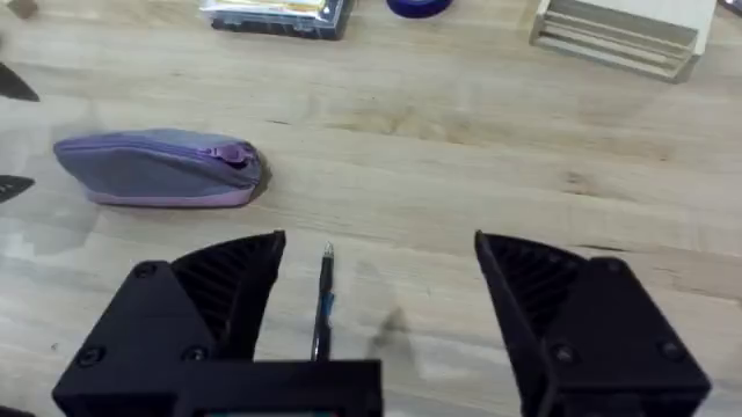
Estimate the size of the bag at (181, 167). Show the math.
True span ≈ 21.5 cm
Edge pixels: (64, 167), (262, 167)
Span in the image = 262 - 64 = 198 px
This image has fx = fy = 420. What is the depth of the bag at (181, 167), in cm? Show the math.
Depth = focal length × true span / span in the image = 420 × 21.5 / 198 = 45.6 cm
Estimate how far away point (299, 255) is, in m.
0.481
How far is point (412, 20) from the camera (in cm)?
58.9
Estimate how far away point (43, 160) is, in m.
0.563
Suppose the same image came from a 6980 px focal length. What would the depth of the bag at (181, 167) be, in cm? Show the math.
Depth = focal length × true span / span in the image = 6980 × 21.5 / 198 = 757.9 cm
